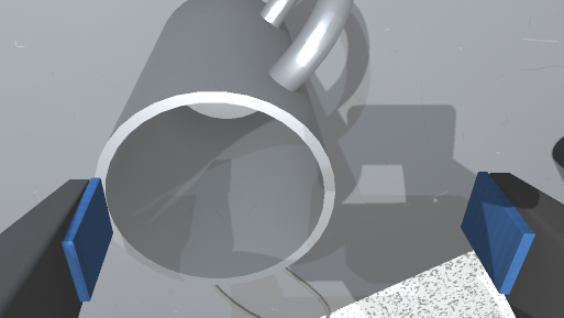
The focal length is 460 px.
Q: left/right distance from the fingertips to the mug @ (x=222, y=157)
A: My estimate is 2.1 cm left.
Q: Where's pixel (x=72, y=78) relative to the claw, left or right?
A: Left, no doubt.
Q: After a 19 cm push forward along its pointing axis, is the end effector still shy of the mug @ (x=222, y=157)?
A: no
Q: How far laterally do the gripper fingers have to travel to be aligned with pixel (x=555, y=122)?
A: 16.0 cm right.
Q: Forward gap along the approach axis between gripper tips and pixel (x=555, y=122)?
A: Pixel (x=555, y=122): 12.8 cm.
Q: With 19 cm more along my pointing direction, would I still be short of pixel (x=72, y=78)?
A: no
